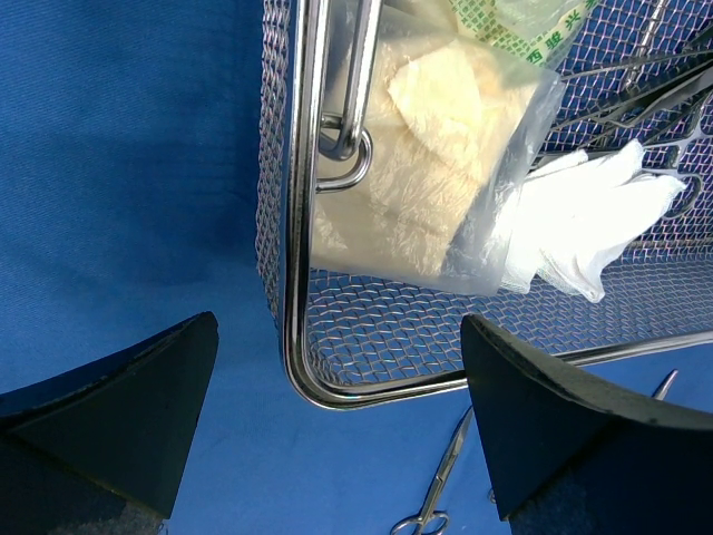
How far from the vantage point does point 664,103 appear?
8.10 inches

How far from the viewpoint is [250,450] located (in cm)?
22.6

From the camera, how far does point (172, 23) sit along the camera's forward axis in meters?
0.126

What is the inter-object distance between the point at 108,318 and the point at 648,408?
168 mm

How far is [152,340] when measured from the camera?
0.377ft

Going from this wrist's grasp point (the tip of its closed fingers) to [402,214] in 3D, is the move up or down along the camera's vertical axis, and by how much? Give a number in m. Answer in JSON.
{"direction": "up", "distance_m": 0.037}

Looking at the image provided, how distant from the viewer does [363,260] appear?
159 mm

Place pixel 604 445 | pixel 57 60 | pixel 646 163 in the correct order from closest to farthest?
pixel 604 445, pixel 57 60, pixel 646 163

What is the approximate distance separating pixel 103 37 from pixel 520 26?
0.410 ft

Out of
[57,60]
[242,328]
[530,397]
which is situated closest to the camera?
[530,397]

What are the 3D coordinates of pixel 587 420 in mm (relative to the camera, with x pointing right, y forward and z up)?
(38, 70, -24)

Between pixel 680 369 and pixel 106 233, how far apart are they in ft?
1.411

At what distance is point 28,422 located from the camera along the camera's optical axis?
0.064 meters

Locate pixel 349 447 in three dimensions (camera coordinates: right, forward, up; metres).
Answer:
(-0.003, 0.254, -0.102)

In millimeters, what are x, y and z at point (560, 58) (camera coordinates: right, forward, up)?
(73, 152, 75)

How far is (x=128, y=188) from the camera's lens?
14.4cm

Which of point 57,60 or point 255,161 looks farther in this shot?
point 255,161

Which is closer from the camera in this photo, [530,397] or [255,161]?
[530,397]

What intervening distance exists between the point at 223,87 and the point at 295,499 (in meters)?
0.229

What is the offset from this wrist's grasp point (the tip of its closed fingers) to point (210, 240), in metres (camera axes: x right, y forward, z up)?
(-0.048, 0.013, 0.029)

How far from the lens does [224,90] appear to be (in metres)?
0.140

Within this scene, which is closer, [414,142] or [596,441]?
[596,441]

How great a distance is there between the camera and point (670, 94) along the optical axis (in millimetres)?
205

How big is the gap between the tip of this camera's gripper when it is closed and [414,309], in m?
0.045

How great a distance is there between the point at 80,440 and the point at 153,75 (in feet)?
0.344

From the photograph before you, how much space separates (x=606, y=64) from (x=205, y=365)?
0.199m

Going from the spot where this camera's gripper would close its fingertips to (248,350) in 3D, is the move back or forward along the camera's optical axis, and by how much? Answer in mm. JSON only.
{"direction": "forward", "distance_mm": 45}
